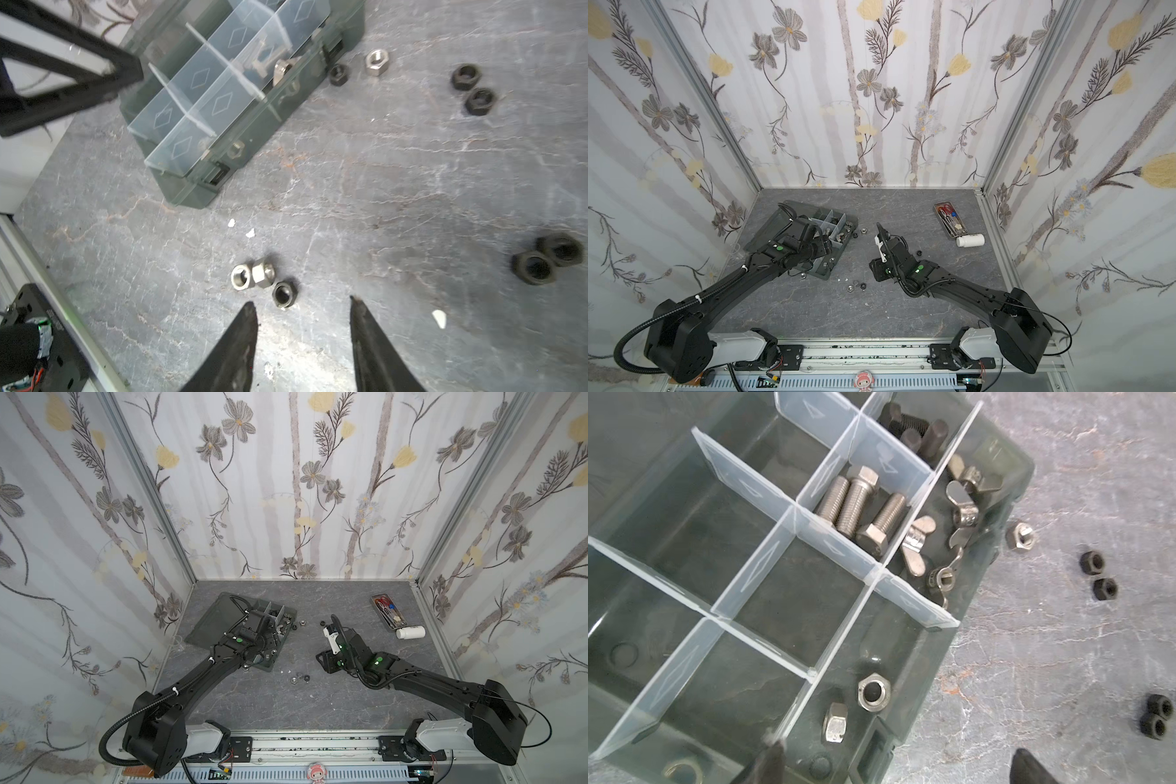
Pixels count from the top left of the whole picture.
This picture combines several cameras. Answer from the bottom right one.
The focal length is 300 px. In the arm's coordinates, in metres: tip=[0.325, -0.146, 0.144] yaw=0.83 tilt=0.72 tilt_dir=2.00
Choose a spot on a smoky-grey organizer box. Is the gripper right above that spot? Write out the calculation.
Smoky-grey organizer box: pixel (656, 615)
Where the gripper would land: (839, 704)
Gap right in the image ≈ -0.116 m
Gap up in the image ≈ 0.055 m
Image right, in the arm's axes = (cos(yaw), sin(yaw)) = (cos(0.83), sin(0.83)) = (0.675, 0.738)
Image up, in the arm's axes = (-sin(yaw), cos(yaw)) = (-0.738, 0.675)
Move = gap right × image right + gap up × image up = -0.116 × (0.675, 0.738) + 0.055 × (-0.738, 0.675) = (-0.119, -0.048) m
New position = tip + move = (0.325, -0.146) + (-0.119, -0.048) = (0.206, -0.194) m
Distance to move = √((-0.119)² + (-0.048)²) = 0.128 m
Lined up (within 0.02 m)? 0.128 ≥ 0.02, so no
